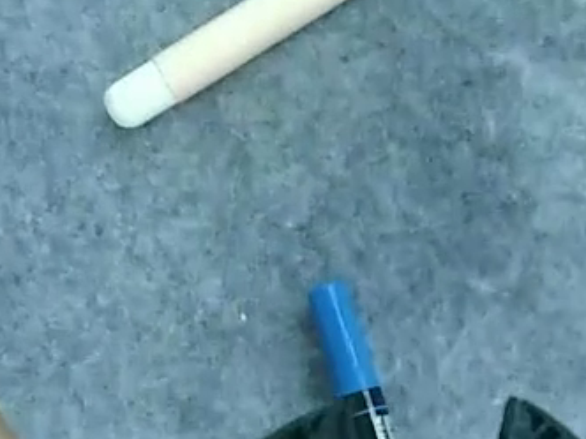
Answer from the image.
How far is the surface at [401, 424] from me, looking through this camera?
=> 173 mm
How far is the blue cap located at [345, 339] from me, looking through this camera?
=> 173 mm
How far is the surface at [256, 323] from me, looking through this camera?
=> 185 mm
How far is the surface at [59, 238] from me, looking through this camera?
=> 199 mm
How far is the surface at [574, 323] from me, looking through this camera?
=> 172 mm
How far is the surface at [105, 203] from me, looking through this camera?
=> 199 mm
